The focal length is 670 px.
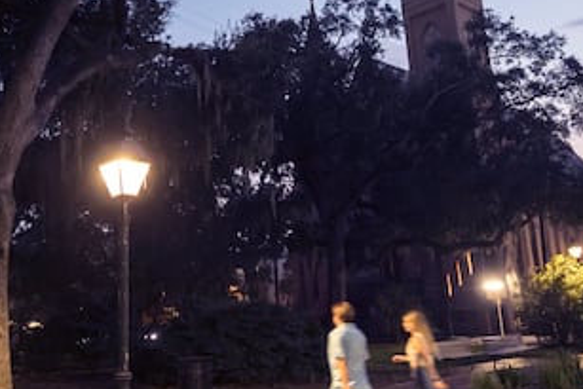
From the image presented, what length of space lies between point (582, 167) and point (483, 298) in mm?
14716

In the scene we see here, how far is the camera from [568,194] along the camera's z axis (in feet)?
96.2

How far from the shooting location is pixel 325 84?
88.3 feet

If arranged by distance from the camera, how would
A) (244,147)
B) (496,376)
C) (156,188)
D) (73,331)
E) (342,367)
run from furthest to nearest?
(73,331), (156,188), (244,147), (496,376), (342,367)

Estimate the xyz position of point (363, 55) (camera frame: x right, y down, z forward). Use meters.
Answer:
(2.99, -5.72, 27.35)

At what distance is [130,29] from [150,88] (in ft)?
14.0

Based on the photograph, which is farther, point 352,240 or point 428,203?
point 352,240

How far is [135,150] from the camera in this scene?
9039 millimetres

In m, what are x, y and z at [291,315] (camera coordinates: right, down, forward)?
(0.05, 3.42, 19.43)

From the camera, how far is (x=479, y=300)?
143 feet

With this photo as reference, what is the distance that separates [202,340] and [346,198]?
12611 mm

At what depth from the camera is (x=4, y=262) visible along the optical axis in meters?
12.3

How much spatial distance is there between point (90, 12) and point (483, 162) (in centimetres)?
1858

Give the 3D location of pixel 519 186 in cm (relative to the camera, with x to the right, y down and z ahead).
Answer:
(969, -31, 2772)

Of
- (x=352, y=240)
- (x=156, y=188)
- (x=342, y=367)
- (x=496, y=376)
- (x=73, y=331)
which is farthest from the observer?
(x=352, y=240)

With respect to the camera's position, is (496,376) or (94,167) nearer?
(496,376)

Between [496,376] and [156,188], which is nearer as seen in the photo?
[496,376]

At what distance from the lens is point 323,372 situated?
63.4 ft

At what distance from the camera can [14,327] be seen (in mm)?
31984

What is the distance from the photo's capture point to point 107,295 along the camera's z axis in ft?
94.5

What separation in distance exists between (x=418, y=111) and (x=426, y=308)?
18.1 meters

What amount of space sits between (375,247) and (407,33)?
28.4 metres

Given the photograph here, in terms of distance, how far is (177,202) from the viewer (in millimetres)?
28114
